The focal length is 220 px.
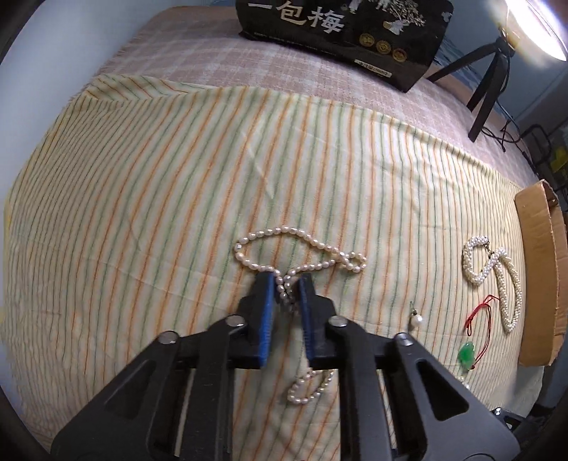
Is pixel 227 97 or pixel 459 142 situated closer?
pixel 227 97

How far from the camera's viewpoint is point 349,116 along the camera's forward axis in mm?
165

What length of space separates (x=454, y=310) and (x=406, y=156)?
136mm

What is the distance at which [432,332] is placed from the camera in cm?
11.9

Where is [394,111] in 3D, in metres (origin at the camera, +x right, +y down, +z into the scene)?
(0.112, -0.114, 0.183)

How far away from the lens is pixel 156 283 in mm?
106

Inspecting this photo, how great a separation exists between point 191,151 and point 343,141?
0.363ft

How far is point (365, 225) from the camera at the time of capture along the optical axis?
136 mm

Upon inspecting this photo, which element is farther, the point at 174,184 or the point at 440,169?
the point at 440,169

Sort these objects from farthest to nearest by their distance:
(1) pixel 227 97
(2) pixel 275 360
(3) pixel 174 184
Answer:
1. (1) pixel 227 97
2. (3) pixel 174 184
3. (2) pixel 275 360

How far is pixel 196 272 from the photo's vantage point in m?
0.112

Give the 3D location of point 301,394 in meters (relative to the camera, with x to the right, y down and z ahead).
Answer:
(0.010, 0.100, 0.099)

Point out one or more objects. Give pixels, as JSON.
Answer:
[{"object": "cardboard box", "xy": [539, 283]}, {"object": "black printed bag", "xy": [340, 32]}, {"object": "black tripod", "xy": [489, 82]}, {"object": "thin pearl necklace", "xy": [302, 235]}]

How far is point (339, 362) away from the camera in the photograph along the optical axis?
65 millimetres

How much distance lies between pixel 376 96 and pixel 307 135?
10.9 centimetres

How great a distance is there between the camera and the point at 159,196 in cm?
12.1

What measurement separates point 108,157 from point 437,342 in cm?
28.7

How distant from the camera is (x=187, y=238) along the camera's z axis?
0.116 meters
